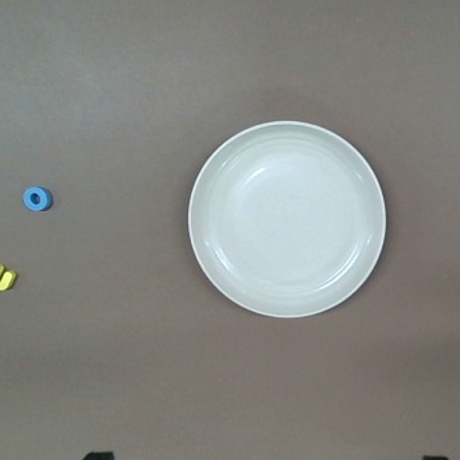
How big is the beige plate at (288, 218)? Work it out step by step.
Real span ≈ 20.1 cm
Opposite edges: (187, 219), (386, 219)
Span in pixels = 386 - 187 = 199 px
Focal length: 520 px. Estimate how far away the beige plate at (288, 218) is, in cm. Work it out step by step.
Depth = focal length * real span / span in pixels = 520 * 20.1 / 199 = 52.5 cm
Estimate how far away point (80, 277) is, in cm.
56.6
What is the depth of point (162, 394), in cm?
59.6
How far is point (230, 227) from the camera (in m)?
0.54
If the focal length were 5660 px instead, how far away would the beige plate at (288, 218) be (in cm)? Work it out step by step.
Depth = focal length * real span / span in pixels = 5660 * 20.1 / 199 = 571.7 cm
